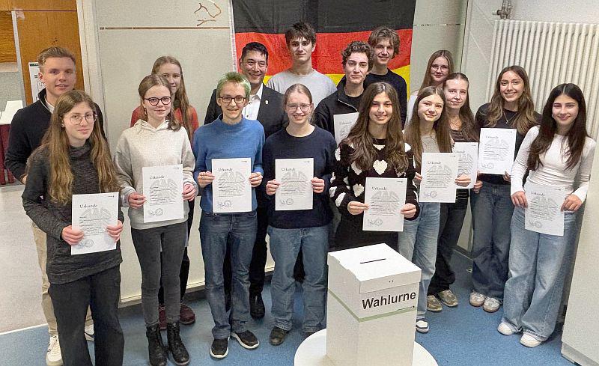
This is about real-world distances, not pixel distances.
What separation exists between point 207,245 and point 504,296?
6.75ft

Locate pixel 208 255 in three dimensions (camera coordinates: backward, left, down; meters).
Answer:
(-2.87, 0.53, 0.42)

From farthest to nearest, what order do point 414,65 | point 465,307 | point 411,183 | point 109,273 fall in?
1. point 414,65
2. point 465,307
3. point 411,183
4. point 109,273

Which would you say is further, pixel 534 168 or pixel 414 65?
pixel 414 65

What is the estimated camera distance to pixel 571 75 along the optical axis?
11.6ft

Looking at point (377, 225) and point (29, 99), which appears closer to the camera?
point (377, 225)

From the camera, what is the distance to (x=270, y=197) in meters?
2.95

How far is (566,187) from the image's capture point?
2918 mm

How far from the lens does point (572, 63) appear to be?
3525mm

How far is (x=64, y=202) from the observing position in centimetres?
226

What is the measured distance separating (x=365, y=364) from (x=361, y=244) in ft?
4.46

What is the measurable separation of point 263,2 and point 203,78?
701 millimetres

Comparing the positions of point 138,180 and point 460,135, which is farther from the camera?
point 460,135

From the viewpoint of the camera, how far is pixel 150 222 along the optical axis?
2.60 metres

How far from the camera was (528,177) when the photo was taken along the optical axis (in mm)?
3082

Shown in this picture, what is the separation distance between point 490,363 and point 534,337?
42 cm

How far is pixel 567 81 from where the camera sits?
359 centimetres

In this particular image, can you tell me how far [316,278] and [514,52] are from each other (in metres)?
2.45

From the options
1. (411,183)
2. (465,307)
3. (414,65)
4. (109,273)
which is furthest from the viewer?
(414,65)

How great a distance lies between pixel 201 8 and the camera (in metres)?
3.32

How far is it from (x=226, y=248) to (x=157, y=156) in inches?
28.5

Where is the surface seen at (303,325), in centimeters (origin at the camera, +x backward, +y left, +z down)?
(-319, -3, 91)

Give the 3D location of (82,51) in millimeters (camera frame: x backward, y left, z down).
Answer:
(-3051, 1332, -810)
